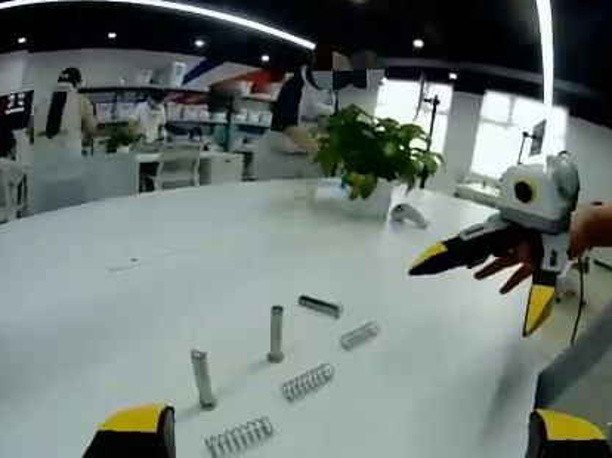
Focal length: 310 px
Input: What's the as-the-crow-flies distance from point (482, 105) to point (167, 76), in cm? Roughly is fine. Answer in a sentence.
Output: As the crow flies, point (482, 105) to point (167, 76) is 523 cm.
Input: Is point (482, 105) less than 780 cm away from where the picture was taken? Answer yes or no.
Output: Yes.
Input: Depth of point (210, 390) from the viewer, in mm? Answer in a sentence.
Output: Looking through the camera, point (210, 390) is about 215 mm away.
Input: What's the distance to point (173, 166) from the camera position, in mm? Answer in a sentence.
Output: Measured from the camera, point (173, 166) is 2835 mm away.
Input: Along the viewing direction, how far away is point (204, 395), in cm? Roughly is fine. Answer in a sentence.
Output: Looking through the camera, point (204, 395) is about 21 cm away.
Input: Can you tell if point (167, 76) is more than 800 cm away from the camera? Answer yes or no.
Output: No.
